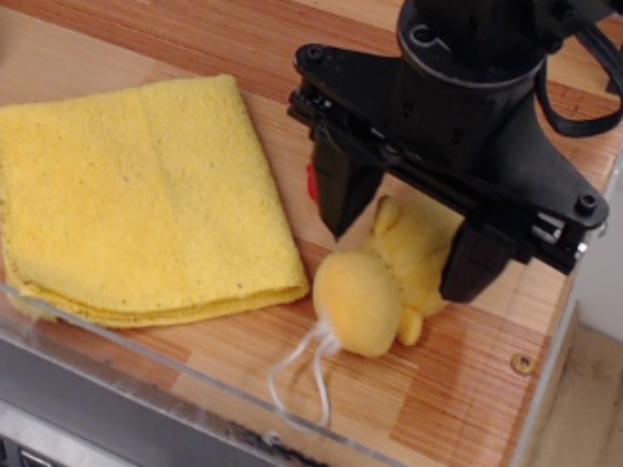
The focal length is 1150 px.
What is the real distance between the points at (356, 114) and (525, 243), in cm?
6.4
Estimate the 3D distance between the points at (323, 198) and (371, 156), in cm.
2.6
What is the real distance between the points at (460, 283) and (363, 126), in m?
0.059
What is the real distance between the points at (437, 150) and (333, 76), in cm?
4.1
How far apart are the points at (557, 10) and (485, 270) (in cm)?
10.5
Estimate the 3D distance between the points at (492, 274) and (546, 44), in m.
0.092
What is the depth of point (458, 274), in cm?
36.5
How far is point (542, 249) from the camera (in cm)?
34.5
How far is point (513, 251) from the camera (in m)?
0.344
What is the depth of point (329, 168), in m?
0.373
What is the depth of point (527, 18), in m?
0.292
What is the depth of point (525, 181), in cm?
33.4
